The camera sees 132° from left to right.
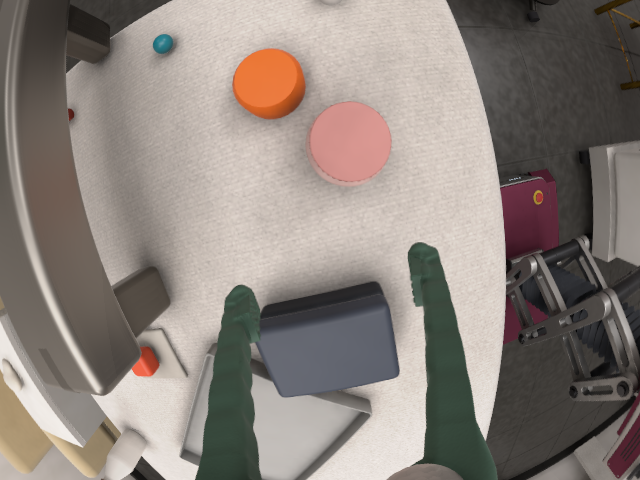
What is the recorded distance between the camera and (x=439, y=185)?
0.281 meters

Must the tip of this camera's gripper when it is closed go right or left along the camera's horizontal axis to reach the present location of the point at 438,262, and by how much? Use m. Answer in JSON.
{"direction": "right", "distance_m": 0.056}

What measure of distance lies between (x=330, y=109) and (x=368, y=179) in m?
0.066

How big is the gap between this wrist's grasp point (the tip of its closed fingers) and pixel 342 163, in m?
0.084

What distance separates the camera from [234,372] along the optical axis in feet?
0.299

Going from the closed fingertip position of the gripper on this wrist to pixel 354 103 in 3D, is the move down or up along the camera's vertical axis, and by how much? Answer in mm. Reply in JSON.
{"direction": "up", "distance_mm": 124}

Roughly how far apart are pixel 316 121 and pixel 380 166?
56 millimetres

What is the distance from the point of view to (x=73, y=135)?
27.3 centimetres

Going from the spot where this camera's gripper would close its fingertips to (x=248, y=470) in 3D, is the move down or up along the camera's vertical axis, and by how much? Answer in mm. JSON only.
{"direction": "down", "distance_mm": 31}

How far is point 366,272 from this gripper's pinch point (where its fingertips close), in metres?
0.144

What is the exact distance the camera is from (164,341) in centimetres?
33.5

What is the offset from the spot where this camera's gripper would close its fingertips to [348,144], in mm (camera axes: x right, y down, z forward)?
(13, -94, 18)

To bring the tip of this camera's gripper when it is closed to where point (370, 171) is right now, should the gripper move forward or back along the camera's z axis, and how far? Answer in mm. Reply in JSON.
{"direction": "forward", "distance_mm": 22}

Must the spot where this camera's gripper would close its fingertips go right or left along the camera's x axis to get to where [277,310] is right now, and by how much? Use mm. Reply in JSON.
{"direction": "left", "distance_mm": 53}

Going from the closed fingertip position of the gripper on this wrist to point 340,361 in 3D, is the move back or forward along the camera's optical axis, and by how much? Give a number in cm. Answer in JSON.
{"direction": "forward", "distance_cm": 9.2}

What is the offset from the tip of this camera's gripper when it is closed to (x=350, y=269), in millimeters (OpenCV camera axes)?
(27, 6, 136)

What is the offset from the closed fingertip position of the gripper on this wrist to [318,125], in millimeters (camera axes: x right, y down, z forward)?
(-8, -108, 15)

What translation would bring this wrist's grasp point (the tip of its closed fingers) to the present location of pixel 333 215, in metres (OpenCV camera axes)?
(0.007, -0.052, 0.122)

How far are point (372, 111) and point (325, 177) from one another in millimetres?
66

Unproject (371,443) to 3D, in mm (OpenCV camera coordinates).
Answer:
(89, 351, 386)
